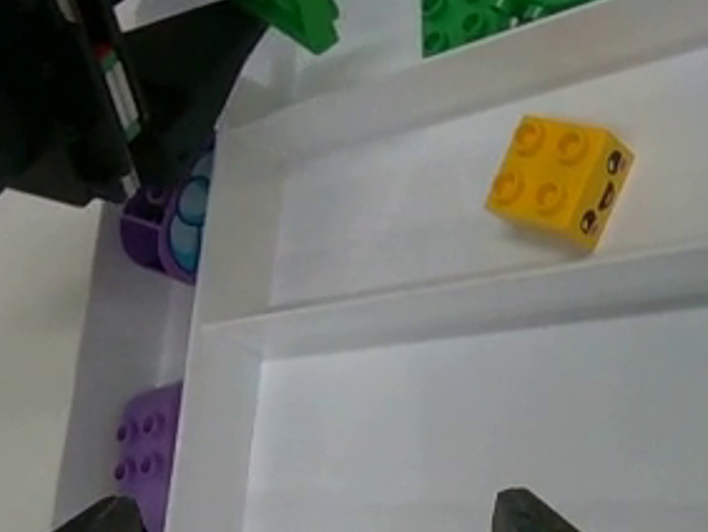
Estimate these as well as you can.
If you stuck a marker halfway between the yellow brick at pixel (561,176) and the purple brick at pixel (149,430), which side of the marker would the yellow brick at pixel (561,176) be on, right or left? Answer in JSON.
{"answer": "right"}
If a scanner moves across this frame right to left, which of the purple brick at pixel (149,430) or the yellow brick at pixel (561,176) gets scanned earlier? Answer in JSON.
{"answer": "the yellow brick"}
